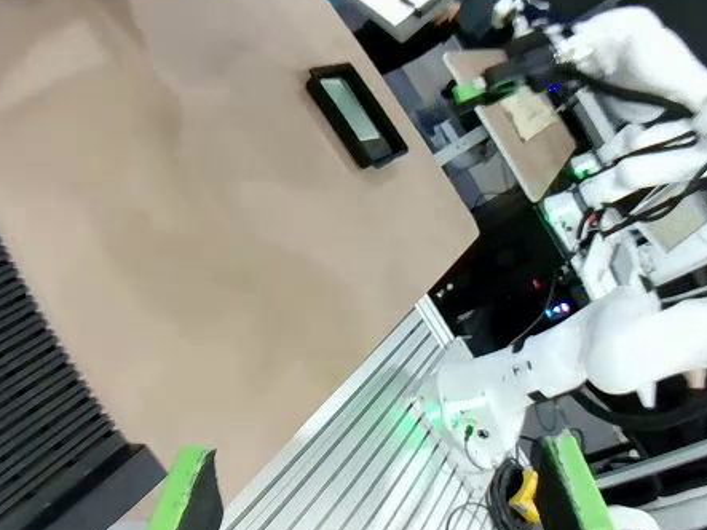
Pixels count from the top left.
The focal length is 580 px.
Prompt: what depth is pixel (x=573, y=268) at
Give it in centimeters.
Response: 192.8 cm.

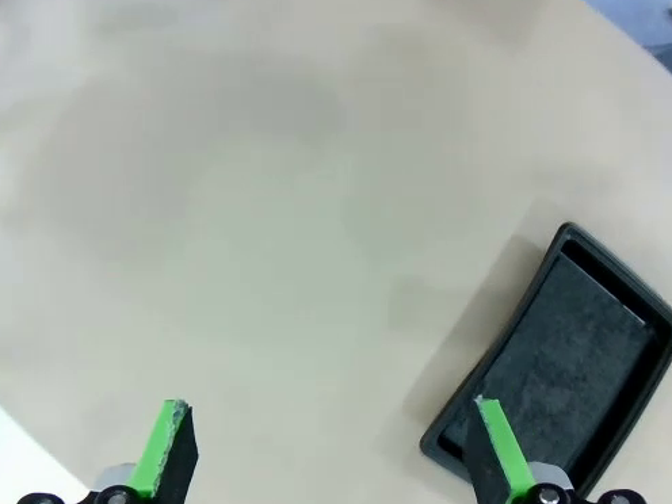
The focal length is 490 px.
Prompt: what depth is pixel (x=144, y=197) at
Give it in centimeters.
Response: 34.2 cm.

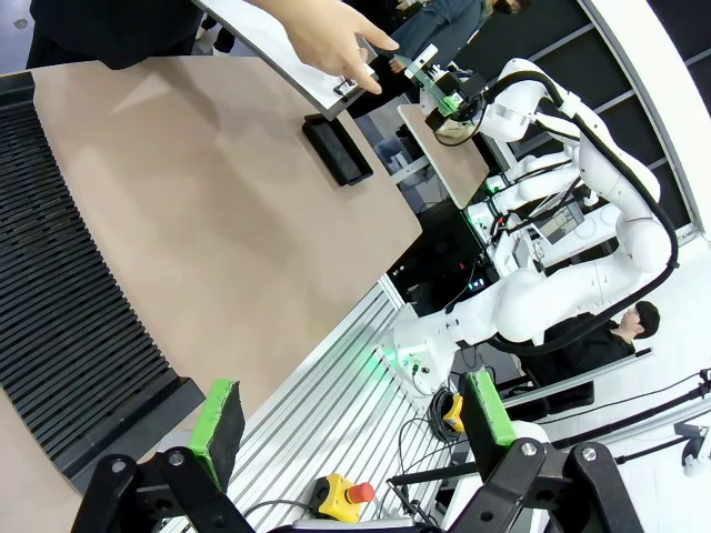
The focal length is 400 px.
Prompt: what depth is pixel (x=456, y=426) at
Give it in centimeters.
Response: 106.7 cm.

